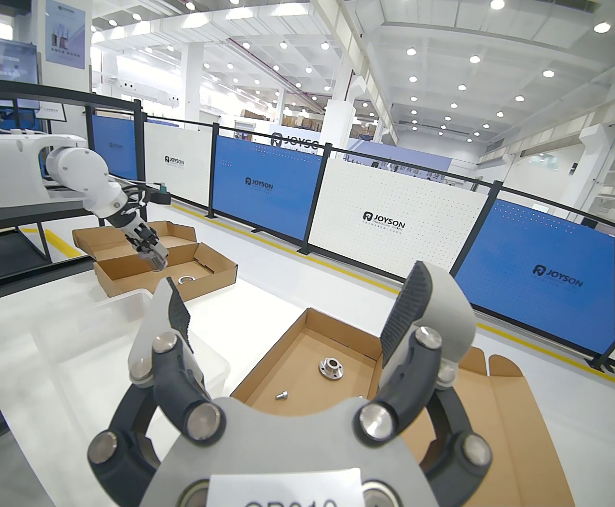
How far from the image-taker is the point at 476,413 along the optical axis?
1.184 feet

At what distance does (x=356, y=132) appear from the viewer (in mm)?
5387

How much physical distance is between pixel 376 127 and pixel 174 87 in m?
4.539

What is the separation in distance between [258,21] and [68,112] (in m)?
2.813

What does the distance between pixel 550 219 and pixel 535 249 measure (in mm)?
172

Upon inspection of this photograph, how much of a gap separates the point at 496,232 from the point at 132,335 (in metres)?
1.625

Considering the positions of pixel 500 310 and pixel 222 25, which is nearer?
pixel 500 310

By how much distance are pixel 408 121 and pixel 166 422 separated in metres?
6.835

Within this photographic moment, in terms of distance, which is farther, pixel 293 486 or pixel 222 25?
pixel 222 25

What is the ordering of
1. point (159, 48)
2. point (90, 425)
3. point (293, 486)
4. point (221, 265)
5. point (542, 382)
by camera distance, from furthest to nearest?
point (159, 48), point (542, 382), point (221, 265), point (90, 425), point (293, 486)

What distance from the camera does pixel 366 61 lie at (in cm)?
353.2

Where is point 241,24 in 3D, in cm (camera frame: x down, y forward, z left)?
(-301.7, 298.7, 80.2)

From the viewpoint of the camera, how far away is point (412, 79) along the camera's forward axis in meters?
3.987

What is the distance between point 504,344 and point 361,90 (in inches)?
160.39

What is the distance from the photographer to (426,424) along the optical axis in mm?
347

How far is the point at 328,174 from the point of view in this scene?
4.967ft

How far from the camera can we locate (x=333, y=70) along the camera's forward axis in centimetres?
412.8

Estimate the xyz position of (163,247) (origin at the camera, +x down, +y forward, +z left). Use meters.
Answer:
(0.005, 0.575, 0.342)

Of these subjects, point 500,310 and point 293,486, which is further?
point 500,310

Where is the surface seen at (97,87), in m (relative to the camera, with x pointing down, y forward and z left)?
(-3.128, 4.267, 3.989)

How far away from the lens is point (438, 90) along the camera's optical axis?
406.4cm

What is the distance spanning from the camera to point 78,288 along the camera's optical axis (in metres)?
0.582

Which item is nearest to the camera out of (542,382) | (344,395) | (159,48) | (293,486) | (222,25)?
(293,486)
